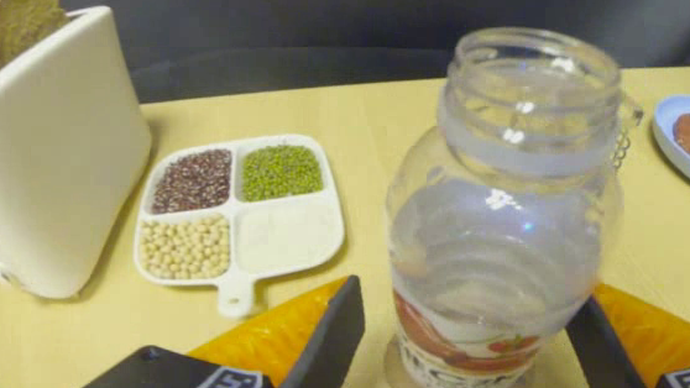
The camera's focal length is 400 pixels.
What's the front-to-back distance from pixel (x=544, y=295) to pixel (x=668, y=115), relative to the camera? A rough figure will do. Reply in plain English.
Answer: Roughly 25 cm farther from the camera.
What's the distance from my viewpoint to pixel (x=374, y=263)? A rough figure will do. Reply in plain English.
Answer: Close to 26 cm.
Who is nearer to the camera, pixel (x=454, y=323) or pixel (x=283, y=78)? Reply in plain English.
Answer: Pretty sure it's pixel (x=454, y=323).
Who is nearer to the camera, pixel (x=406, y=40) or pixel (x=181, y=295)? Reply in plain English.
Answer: Pixel (x=181, y=295) is closer to the camera.
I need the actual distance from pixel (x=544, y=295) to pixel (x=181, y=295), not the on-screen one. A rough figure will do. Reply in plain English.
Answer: Roughly 24 cm.
